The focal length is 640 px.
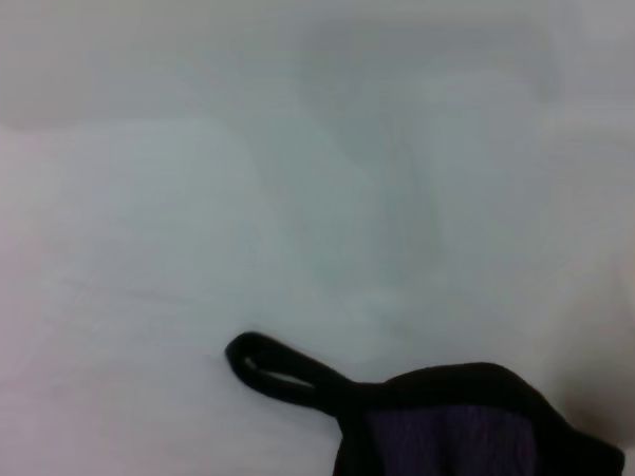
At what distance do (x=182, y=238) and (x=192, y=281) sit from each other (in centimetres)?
1.7

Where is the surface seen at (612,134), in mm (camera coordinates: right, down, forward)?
(119, -42, 260)

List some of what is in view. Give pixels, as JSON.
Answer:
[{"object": "purple rag", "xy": [454, 437]}]

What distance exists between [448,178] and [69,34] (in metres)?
0.160

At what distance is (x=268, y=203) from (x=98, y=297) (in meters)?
0.067

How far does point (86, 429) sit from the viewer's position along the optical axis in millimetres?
201

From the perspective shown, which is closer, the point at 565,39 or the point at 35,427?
the point at 35,427

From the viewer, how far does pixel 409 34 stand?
27.0 cm

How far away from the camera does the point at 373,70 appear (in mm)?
262

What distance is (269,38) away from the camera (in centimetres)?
26.4

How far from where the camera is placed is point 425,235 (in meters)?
0.235

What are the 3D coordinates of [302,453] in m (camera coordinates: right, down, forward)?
(-0.005, 0.068, 0.202)

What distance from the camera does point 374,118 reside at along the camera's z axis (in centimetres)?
25.3

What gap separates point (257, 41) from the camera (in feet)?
0.862

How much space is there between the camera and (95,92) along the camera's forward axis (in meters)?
0.248

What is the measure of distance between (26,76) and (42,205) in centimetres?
5.6
